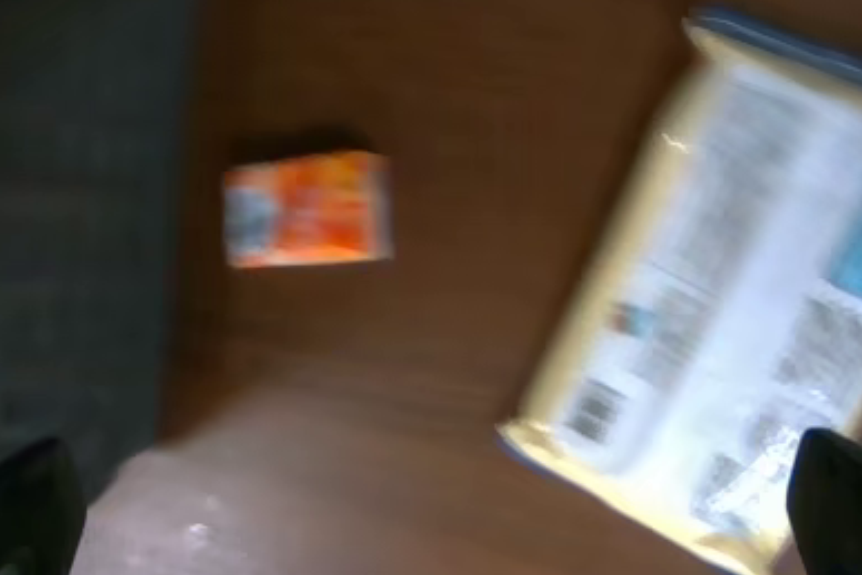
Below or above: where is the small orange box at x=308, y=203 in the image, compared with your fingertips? above
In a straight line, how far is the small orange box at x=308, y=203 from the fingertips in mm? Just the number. 272
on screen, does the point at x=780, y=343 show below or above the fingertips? above
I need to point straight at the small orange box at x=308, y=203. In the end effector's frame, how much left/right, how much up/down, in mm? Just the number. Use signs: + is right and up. -65, -79
